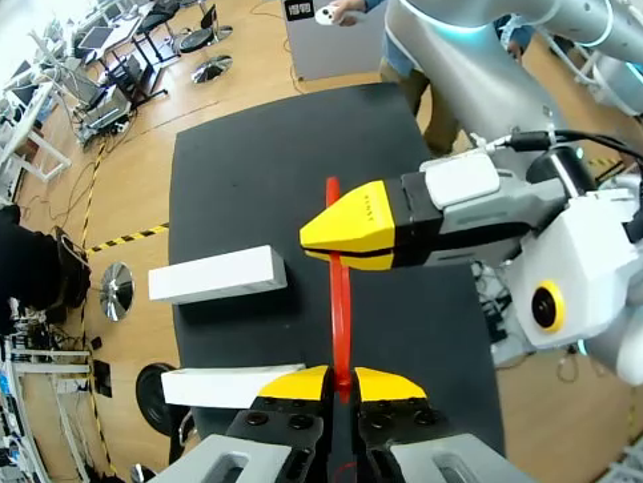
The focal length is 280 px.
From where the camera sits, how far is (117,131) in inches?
75.36

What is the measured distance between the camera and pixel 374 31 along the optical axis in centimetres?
138.0

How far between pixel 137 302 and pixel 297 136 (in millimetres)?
1452

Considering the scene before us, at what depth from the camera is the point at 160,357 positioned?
1333 mm

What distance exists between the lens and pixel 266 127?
2.364ft

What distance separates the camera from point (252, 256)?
497 mm

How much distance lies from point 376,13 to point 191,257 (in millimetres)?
1649

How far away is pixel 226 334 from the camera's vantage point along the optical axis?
568 mm

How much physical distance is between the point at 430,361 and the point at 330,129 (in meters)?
0.603

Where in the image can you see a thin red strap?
(340, 320)

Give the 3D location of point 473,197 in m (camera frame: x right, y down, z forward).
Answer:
(0.063, -0.019, 0.104)

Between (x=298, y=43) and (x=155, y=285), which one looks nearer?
(x=155, y=285)

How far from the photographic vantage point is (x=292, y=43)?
1431 millimetres

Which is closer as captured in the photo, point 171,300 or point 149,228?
point 171,300

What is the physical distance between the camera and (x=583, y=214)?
8.4cm

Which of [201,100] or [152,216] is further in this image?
[201,100]

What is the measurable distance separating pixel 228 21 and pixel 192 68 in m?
0.897

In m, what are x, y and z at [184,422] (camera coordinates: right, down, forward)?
(-0.446, 0.559, 0.675)
